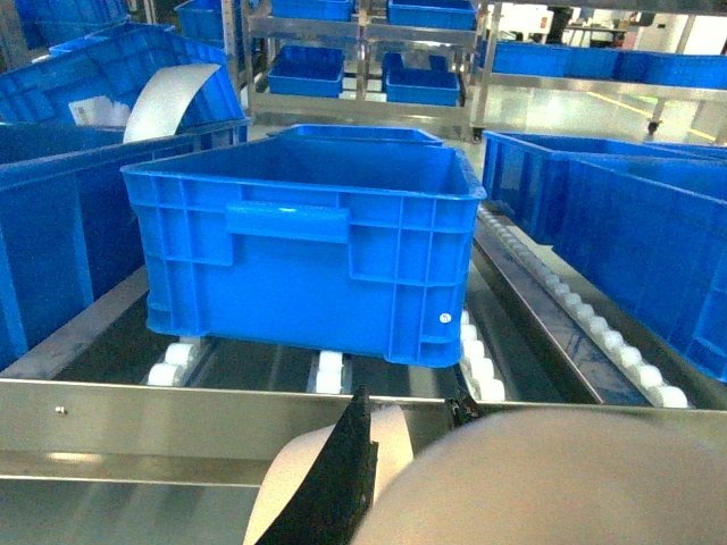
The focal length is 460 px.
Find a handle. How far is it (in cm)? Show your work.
Pixel: (293, 221)
Edge pixels: (227, 216), (348, 226)
Span in the image = √((348 − 227)² + (226 − 216)²) = 121 px
Actual span ≈ 10.1 cm
Distance = focal length × actual span / span in the image = 460 × 10.1 / 121 = 38.4 cm
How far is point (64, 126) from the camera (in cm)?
71.3
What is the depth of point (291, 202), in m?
0.370
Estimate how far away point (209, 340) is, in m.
0.479
